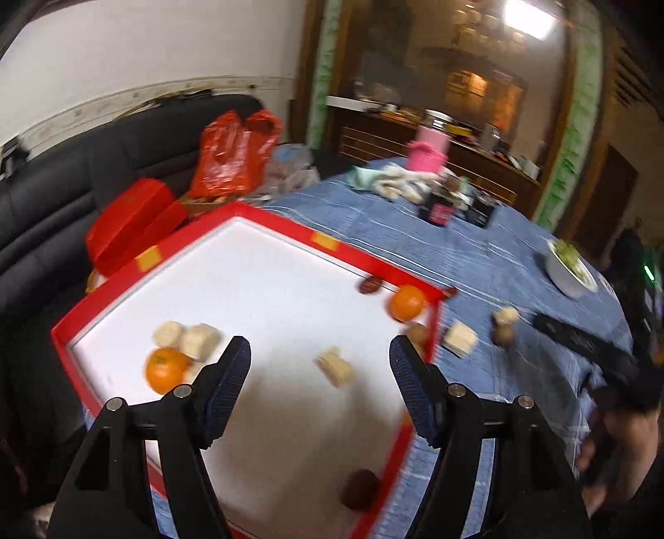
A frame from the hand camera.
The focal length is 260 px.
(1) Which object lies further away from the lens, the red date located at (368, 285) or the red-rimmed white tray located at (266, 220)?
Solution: red-rimmed white tray
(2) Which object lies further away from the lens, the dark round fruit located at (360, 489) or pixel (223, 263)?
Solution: pixel (223, 263)
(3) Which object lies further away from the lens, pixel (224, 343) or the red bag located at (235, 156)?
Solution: red bag located at (235, 156)
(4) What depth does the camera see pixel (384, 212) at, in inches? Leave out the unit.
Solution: 15.7
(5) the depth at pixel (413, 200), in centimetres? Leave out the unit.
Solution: 44.9
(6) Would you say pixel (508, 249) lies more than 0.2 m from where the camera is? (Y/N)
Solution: Y
